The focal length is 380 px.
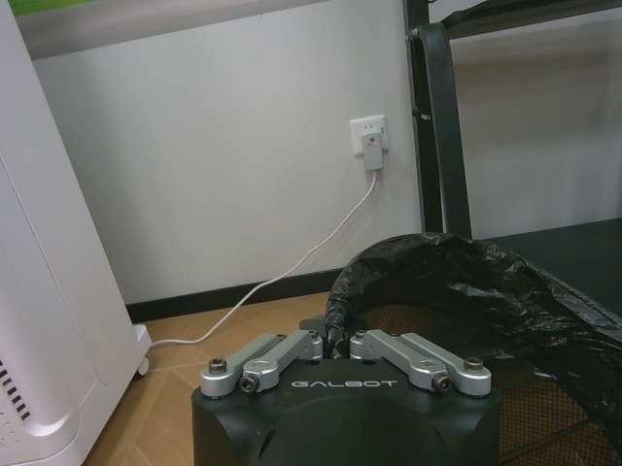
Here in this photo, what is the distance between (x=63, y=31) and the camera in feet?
2.707

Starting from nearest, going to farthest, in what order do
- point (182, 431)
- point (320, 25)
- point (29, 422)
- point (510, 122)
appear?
point (29, 422), point (182, 431), point (320, 25), point (510, 122)

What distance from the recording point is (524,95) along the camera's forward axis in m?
0.896

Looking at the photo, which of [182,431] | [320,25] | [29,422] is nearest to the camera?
[29,422]

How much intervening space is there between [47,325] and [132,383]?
33.4cm

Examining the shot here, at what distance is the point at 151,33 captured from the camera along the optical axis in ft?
2.730

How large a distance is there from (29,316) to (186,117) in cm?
55.4

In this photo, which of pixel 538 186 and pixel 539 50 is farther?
pixel 538 186

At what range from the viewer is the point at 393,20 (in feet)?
2.744

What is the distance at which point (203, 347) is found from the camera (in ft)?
2.968

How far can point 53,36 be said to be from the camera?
2.717 ft

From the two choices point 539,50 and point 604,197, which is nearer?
point 539,50

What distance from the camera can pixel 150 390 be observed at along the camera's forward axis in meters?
0.786

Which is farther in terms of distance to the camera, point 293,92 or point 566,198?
point 566,198

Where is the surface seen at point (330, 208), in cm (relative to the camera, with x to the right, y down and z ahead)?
(5.0, -7.8, 97.8)

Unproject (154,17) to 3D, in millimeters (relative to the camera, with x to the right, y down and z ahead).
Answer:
(-341, -479, 822)

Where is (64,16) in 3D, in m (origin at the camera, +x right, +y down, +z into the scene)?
(-0.530, -0.478, 0.816)

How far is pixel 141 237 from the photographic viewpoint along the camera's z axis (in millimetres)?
992

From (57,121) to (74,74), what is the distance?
0.117 meters

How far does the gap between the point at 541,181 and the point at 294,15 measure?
0.724 m

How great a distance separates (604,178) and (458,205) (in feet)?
1.887

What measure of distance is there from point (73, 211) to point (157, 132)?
12.96 inches

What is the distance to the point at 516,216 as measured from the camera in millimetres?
996
